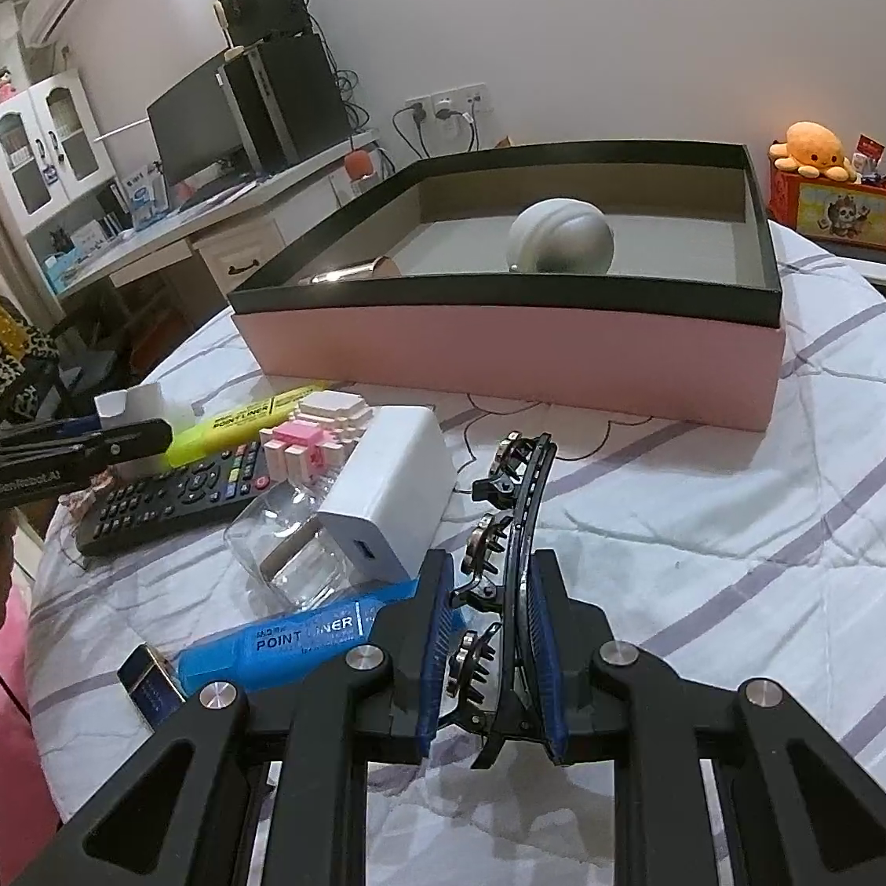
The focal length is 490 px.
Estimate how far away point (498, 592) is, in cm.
10.7
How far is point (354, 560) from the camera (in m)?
0.157
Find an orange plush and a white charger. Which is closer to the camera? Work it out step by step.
Orange plush: at (811, 152), depth: about 72.6 cm
White charger: at (384, 507), depth: about 14.0 cm
Comparison: 14.0 < 72.6
Closer to the camera: white charger
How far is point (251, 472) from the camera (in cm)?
19.9
